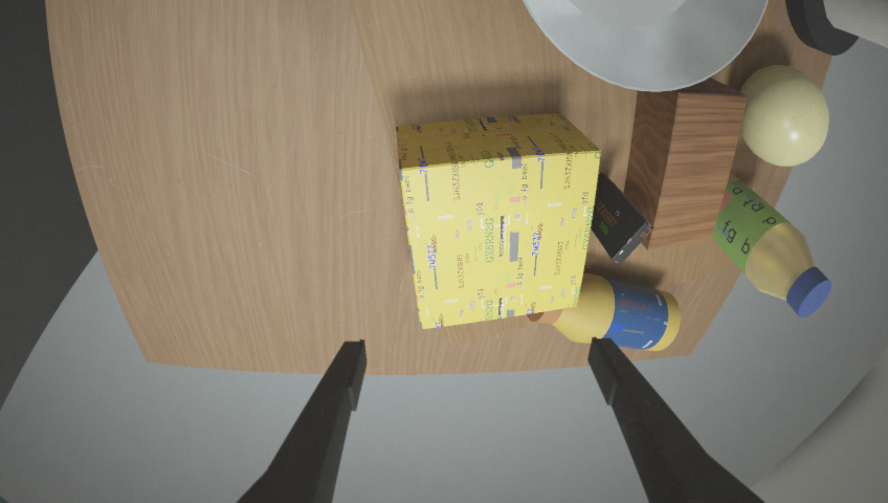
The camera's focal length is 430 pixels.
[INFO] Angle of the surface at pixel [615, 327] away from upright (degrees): 75
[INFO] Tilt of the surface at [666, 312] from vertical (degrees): 36
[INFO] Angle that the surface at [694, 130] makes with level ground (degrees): 0
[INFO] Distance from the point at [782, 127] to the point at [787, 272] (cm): 8.7
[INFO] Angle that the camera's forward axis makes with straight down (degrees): 37
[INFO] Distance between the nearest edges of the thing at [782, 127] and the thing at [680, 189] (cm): 1.5
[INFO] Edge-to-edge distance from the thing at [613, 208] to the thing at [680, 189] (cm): 1.3
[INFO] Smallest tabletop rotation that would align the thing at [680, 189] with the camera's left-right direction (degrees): 86
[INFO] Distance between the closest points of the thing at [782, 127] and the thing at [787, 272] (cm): 2.6
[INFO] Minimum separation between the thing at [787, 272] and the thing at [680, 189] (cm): 1.2
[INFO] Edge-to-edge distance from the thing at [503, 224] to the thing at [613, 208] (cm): 1.4
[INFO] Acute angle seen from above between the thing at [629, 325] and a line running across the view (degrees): 19
